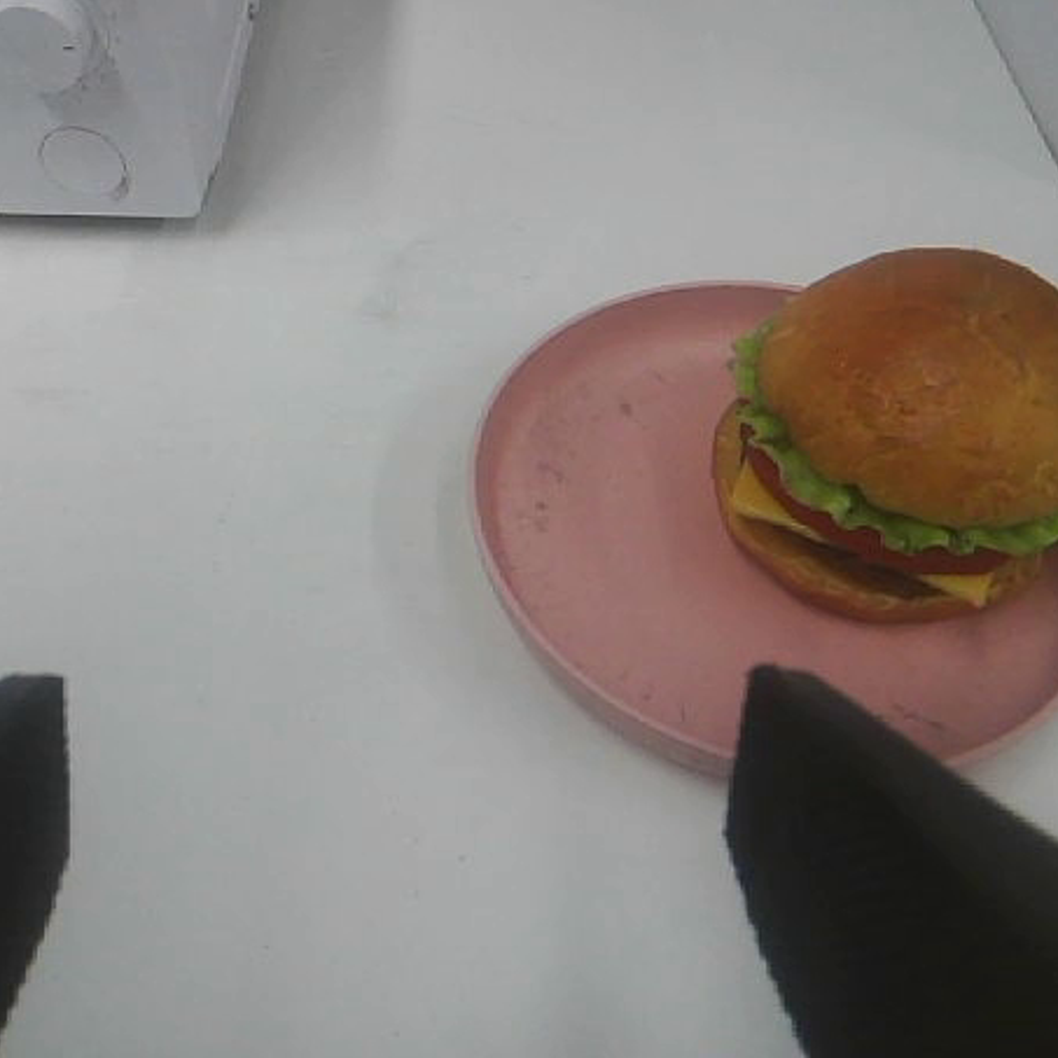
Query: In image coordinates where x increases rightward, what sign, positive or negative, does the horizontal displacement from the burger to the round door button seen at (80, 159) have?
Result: negative
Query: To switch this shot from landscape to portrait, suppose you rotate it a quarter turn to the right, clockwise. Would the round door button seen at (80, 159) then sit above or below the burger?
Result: above
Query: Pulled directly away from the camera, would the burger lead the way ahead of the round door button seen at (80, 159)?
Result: no
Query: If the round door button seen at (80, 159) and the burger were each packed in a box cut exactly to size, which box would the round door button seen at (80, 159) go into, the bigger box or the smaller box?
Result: the smaller box
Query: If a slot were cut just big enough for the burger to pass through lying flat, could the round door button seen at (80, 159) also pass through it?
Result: yes
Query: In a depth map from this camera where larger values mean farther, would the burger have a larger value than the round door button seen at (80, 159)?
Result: no
